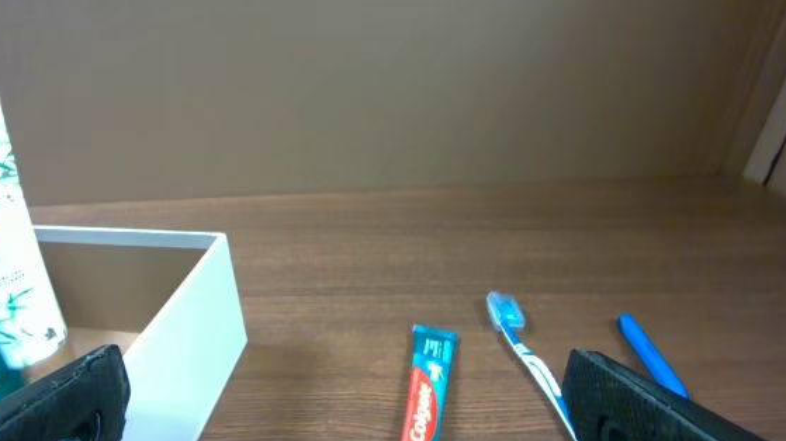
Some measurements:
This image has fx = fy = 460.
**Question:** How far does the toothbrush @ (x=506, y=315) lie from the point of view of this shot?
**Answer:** roughly 37.2 cm

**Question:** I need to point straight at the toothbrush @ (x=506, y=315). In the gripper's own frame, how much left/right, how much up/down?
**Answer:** right 12.1 cm and down 16.8 cm

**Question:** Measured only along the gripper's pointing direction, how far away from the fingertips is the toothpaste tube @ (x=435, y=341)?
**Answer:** roughly 20.1 cm

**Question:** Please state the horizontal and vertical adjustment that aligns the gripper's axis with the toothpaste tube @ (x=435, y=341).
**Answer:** right 5.8 cm and down 17.0 cm

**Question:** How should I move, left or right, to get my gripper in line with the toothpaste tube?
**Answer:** right

